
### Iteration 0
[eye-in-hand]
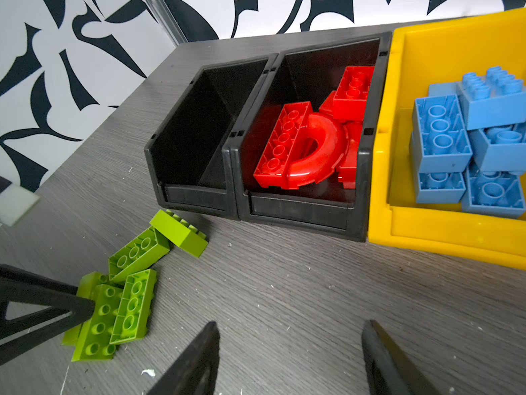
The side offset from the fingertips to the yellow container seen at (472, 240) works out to 12 centimeters to the right.

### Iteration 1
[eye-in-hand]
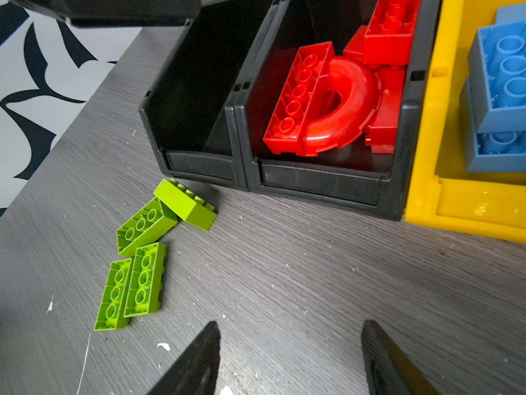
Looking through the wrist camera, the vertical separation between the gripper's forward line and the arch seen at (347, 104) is 7 centimeters up.

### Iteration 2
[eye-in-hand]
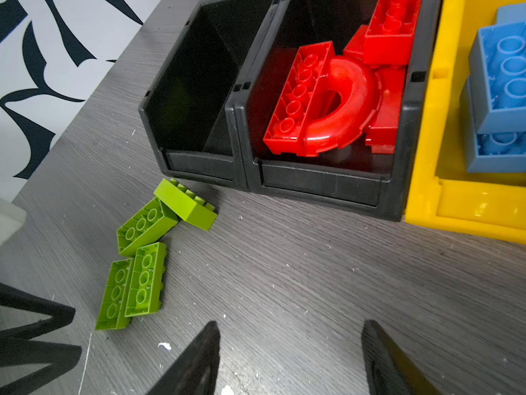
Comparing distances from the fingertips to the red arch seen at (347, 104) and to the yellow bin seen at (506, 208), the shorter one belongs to the yellow bin.
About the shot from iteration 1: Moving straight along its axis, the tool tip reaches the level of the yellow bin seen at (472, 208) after 4 centimeters.
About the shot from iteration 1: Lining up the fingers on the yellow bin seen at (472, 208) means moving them 10 centimeters to the right and 3 centimeters up.
